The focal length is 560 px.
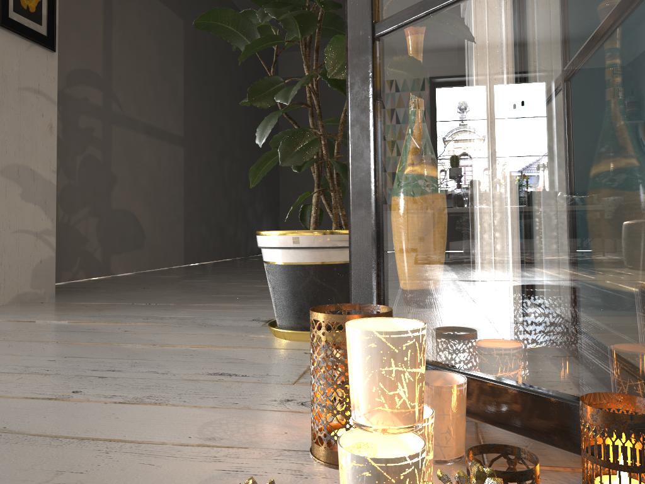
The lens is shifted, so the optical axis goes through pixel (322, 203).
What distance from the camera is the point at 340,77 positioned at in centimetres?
125

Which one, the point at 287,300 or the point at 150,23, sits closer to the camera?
the point at 287,300

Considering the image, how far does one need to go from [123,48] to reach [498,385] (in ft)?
13.3

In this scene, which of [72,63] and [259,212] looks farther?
[259,212]

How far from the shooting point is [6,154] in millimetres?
2396

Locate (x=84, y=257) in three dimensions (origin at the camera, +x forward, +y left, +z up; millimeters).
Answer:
(3626, 1551, -348)

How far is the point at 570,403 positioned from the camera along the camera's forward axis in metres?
0.69

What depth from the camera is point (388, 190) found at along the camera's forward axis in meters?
1.00

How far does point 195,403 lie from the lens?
95 centimetres

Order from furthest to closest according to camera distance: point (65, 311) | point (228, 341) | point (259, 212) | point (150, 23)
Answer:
point (259, 212) > point (150, 23) > point (65, 311) > point (228, 341)

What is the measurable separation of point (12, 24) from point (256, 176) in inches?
59.5

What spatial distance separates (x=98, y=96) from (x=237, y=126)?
2.81 m

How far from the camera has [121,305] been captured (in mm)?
2267

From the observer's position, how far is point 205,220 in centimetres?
558

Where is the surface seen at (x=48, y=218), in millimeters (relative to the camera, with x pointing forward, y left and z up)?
(2645, 1302, -72)

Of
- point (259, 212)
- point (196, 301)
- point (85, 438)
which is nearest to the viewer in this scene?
point (85, 438)

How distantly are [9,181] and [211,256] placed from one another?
132 inches

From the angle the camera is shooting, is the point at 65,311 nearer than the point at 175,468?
No

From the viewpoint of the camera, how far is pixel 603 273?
672mm

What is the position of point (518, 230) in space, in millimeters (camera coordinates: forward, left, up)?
(771, -271, -37)

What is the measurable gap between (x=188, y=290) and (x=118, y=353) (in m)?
1.47

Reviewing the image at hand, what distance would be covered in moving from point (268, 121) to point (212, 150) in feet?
14.3

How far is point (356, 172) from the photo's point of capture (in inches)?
41.7
